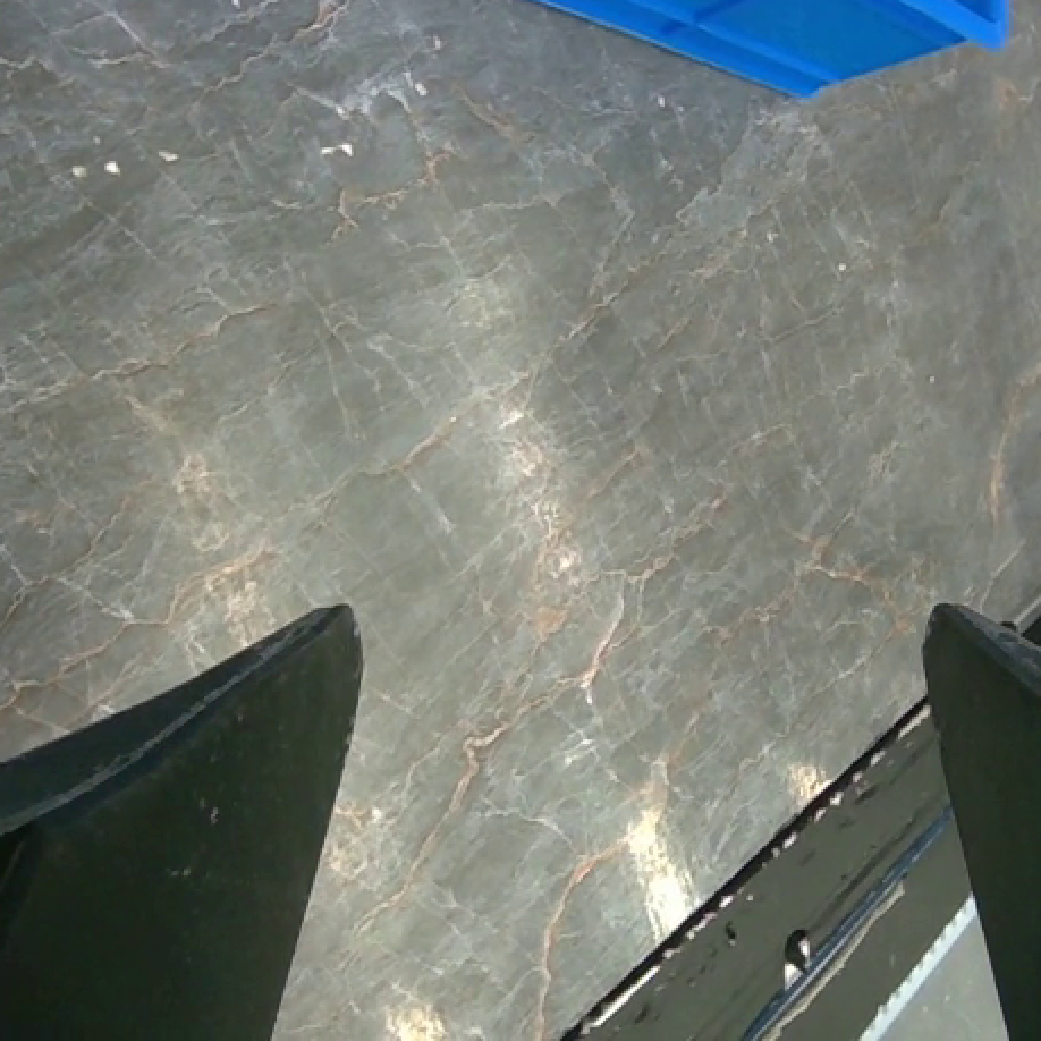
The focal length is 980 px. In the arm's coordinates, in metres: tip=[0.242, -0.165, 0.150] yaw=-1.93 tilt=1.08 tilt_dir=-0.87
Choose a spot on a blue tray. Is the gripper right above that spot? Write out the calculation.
Blue tray: at (794, 19)
Where the gripper would land: (275, 571)
Offset right in the image: about 0.157 m
Offset up in the image: about 0.179 m
Image right, in the arm's axes = (cos(yaw), sin(yaw)) = (cos(-1.93), sin(-1.93)) = (-0.352, -0.936)
Image up, in the arm's axes = (-sin(yaw), cos(yaw)) = (0.936, -0.352)
Move = offset right * image right + offset up * image up = 0.157 * (-0.352, -0.936) + 0.179 * (0.936, -0.352) = (0.112, -0.210) m
Goal = tip + move = (0.242, -0.165) + (0.112, -0.210) = (0.354, -0.375) m
Distance to move = sqrt(0.112^2 + (-0.210)^2) = 0.238 m
Lined up (within 0.02 m)? 0.238 >= 0.02, so no
